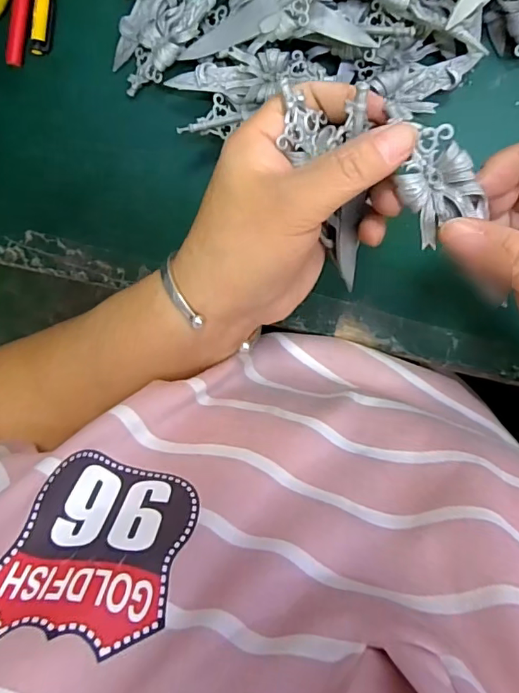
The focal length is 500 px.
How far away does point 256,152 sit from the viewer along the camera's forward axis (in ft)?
0.639

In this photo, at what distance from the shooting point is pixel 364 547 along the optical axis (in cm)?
21.4

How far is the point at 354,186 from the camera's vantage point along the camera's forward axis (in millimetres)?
183

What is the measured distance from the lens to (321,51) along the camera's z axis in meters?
0.264

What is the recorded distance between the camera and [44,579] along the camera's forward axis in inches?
6.56

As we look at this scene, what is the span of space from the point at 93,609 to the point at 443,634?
112 millimetres

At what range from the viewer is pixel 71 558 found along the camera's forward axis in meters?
0.173

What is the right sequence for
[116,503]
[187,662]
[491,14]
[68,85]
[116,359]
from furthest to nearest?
[68,85] → [491,14] → [116,359] → [116,503] → [187,662]

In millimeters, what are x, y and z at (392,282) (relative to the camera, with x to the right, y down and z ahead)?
(83, -43, 309)

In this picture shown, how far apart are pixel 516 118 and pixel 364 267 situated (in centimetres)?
13.0

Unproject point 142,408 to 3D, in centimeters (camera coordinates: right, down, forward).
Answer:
(-4.8, 2.2, 21.3)

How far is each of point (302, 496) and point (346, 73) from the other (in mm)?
229

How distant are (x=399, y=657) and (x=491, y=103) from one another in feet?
0.925

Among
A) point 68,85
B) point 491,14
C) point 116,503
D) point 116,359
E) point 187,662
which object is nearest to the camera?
point 187,662

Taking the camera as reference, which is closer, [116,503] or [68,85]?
[116,503]

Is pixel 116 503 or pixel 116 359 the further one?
pixel 116 359

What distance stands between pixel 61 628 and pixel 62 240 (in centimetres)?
23.2

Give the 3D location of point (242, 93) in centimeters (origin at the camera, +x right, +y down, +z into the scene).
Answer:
(-1.0, -14.7, 26.3)

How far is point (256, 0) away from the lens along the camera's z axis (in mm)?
242

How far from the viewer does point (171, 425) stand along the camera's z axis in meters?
0.228

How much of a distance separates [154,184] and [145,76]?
66 mm

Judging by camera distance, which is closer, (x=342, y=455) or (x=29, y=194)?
(x=342, y=455)

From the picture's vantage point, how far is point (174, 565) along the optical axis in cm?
17.6
